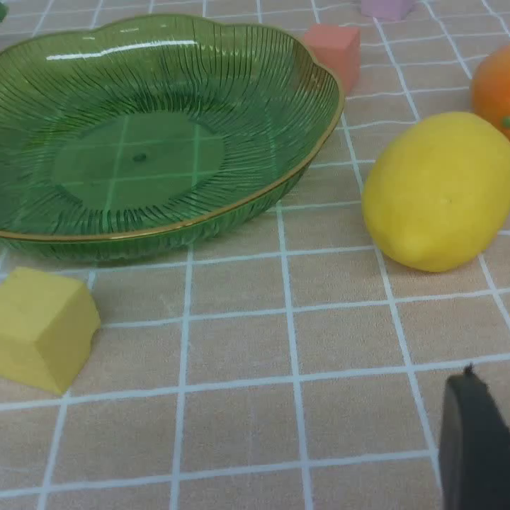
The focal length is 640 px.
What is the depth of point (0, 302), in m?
0.264
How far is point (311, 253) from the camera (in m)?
0.322
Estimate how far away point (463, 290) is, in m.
0.295
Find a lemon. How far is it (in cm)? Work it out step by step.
Position in the image: (440, 192)
Opposite edges: (391, 259), (490, 123)
Size in the image = √((490 - 391)² + (259 - 123)²) = 168 px
Real size ≈ 7.5 cm
Distance from the camera = focal length · real size / size in the image = 640 · 7.5 / 168 = 28.6 cm
